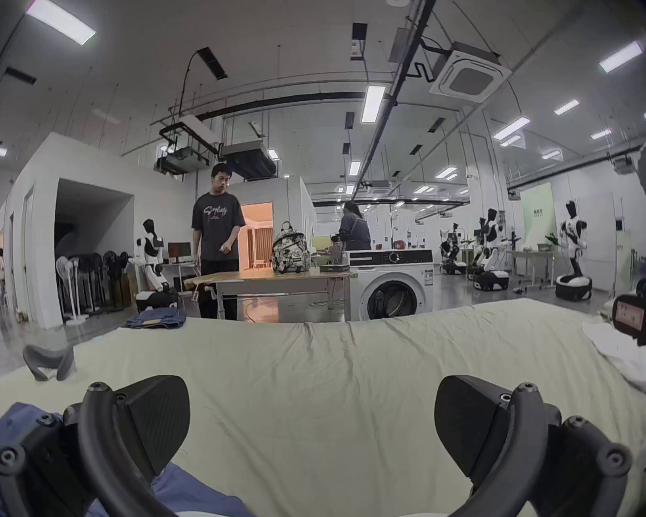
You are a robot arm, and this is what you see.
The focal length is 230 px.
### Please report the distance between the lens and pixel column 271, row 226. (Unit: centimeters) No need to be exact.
672 centimeters.

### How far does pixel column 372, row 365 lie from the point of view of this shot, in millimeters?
514 millimeters.

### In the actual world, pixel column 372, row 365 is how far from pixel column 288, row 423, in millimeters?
273 millimeters.

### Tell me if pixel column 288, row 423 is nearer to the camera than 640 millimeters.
Yes.

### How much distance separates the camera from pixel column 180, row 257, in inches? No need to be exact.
188 inches.

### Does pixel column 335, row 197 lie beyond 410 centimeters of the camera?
Yes.

